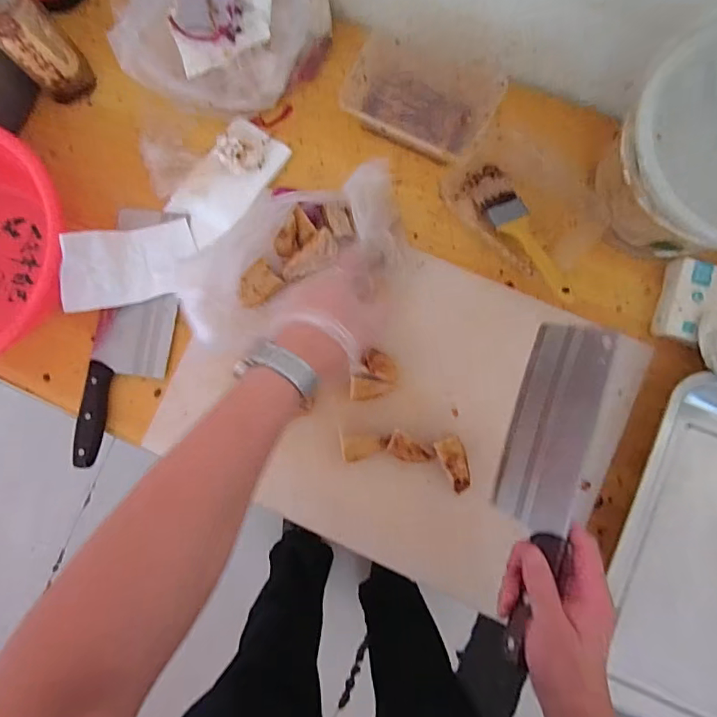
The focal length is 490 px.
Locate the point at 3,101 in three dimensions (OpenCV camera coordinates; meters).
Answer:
(-0.483, -0.350, 0.613)

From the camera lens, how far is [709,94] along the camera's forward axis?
1.527 feet

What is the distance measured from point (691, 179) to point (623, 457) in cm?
29.9

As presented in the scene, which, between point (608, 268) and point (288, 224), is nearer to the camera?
point (288, 224)

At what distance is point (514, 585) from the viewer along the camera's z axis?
0.459 m

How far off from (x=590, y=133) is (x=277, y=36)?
1.258 ft

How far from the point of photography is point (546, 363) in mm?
503

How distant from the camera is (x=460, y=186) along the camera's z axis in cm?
59.7

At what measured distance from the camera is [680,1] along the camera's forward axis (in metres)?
0.436

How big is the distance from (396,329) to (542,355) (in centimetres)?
16.1

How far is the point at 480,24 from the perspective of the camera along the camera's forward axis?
56.1 cm

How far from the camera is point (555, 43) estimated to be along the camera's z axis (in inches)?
21.33

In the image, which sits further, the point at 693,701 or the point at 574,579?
the point at 693,701

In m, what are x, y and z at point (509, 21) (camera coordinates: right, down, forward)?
(0.165, -0.374, 0.542)

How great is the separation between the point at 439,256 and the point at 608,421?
0.266 metres

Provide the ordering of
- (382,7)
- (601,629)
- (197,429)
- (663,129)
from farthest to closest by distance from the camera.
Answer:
(382,7)
(663,129)
(601,629)
(197,429)

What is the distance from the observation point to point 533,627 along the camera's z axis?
0.419 metres

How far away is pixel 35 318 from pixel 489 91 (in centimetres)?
56.3

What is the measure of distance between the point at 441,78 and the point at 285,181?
21.6 centimetres

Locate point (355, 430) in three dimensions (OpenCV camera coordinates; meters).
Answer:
(-0.006, 0.080, 0.569)

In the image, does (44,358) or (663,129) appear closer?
(663,129)

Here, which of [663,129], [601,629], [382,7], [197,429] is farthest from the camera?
[382,7]

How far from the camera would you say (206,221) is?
1.956 ft
